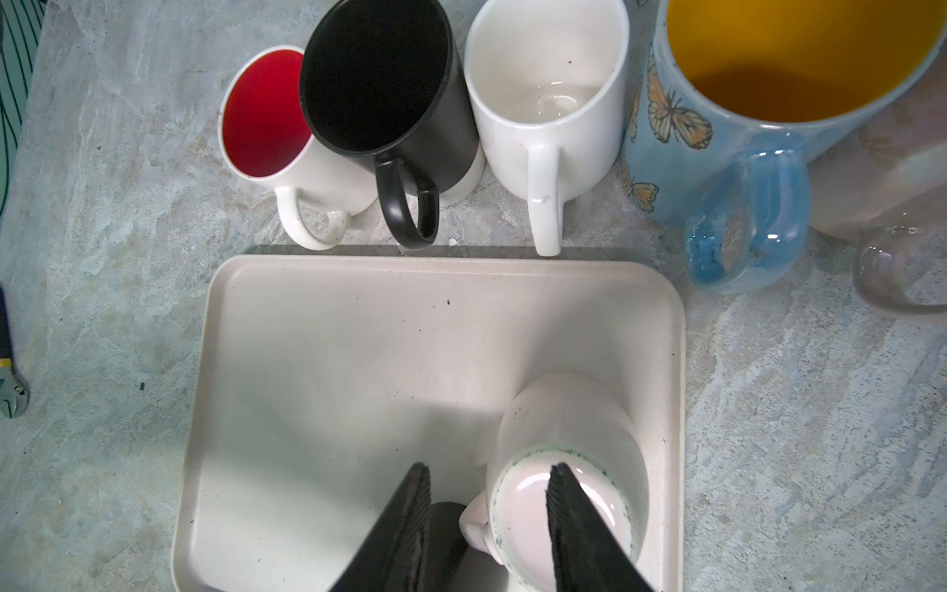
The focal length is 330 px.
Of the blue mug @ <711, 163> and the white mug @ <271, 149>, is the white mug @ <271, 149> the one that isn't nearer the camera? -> yes
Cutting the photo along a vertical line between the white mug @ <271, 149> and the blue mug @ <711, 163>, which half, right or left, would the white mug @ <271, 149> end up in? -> left
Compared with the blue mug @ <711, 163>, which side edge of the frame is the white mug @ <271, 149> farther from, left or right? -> right
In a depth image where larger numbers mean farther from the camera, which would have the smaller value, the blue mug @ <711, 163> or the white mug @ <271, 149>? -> the blue mug
